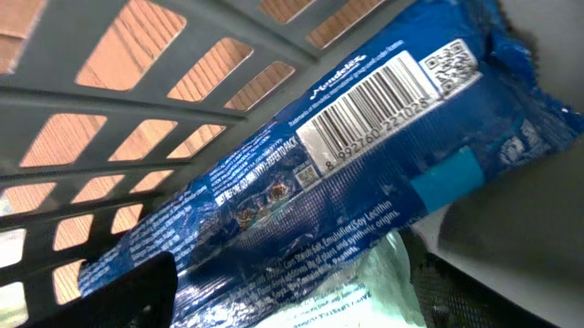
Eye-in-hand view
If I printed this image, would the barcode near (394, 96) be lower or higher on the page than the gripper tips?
In the image, the barcode near (394, 96) appears higher than the gripper tips.
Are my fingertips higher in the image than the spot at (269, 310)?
Yes.
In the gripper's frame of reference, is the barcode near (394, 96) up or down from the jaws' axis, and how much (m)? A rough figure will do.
The up/down move of the end effector in its own frame that lines it up with the barcode near (394, 96) is 0.05 m up.
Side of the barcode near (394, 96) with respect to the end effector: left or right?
Right, no doubt.
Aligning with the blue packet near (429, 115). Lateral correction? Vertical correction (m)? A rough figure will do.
Go 0.03 m to the right and 0.05 m up.
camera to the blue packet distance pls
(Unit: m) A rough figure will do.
Somewhere near 0.07 m.
